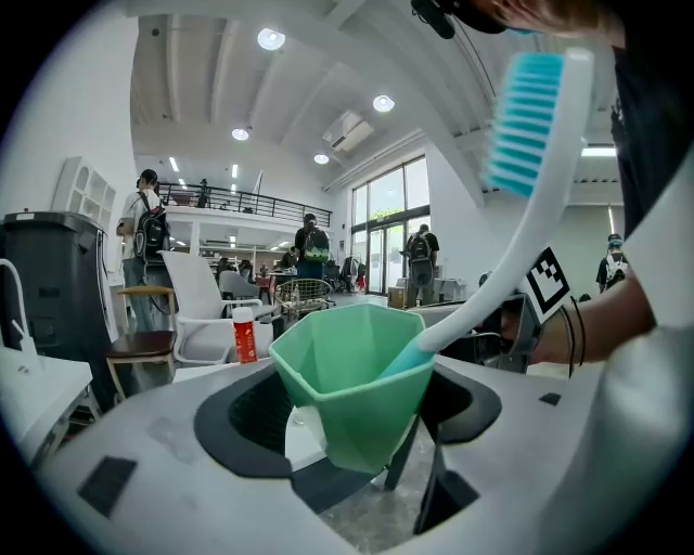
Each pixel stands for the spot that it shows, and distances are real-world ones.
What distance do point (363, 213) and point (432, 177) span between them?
2.89 meters

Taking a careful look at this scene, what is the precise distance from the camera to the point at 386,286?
5346 mm

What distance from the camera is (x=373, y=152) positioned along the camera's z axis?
4.65 meters

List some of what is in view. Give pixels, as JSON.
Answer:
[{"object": "green cup", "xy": [349, 379]}, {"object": "toothbrush", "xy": [523, 183]}]

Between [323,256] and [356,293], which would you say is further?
[356,293]

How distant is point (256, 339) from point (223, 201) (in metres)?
6.14

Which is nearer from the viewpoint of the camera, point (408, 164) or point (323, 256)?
point (323, 256)

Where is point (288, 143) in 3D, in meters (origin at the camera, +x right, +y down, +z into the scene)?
(-2.229, -4.907, 4.833)

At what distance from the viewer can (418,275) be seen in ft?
7.87

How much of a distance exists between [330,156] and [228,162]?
12.250 feet

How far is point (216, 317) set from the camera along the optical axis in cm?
90.3

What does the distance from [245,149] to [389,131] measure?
5.02 meters

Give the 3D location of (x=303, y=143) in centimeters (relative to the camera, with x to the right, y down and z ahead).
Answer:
(-169.3, -485.3, 486.5)

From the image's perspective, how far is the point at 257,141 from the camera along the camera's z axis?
450.0 centimetres

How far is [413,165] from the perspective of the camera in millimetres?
4334

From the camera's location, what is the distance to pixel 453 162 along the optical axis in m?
1.72

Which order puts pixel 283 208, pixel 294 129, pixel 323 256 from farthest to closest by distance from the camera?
pixel 283 208 → pixel 294 129 → pixel 323 256

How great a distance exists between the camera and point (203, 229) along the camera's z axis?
4442mm
